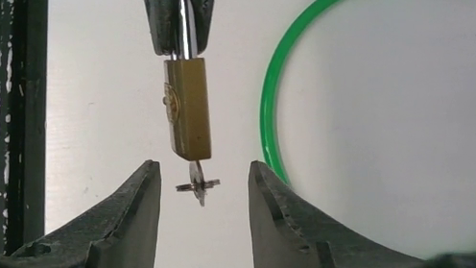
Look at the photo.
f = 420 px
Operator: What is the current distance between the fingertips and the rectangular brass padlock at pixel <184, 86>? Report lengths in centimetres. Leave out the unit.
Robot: 3.7
